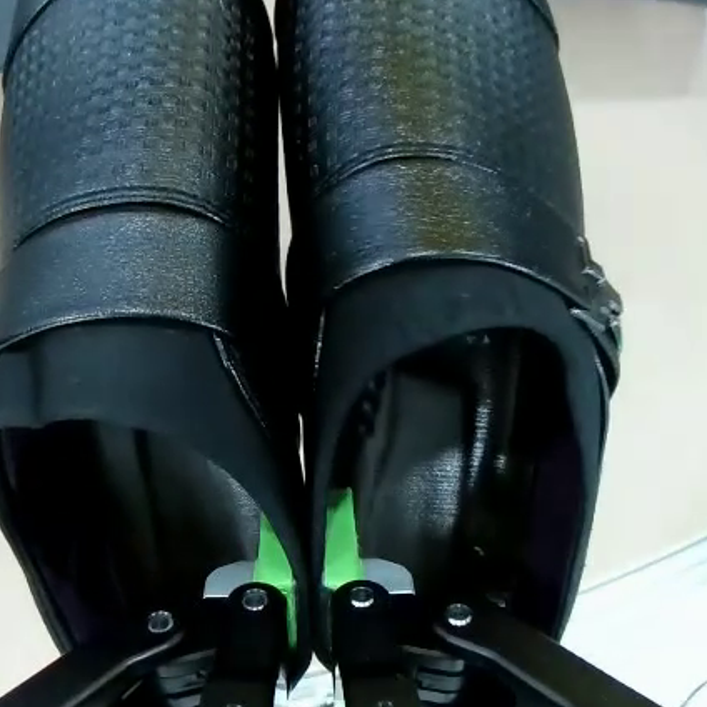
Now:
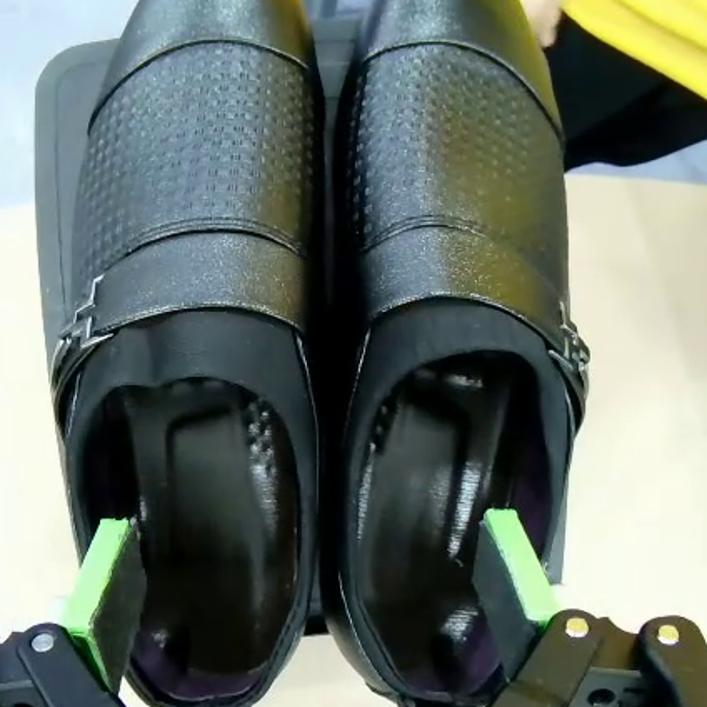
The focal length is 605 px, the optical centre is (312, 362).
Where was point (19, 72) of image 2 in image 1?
out of view
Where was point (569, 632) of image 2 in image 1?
on the gripper
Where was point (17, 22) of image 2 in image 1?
out of view
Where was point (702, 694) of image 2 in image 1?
on the gripper
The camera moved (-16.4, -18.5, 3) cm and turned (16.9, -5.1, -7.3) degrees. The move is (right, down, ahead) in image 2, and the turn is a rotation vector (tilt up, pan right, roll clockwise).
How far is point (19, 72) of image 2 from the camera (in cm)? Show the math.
Match in image 1: out of view, so can't triangulate
Estimated depth ≈ 128.9 cm
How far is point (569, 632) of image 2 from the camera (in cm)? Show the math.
Match in image 1: it moves with the camera, so can't triangulate
Estimated depth ≈ 8.8 cm
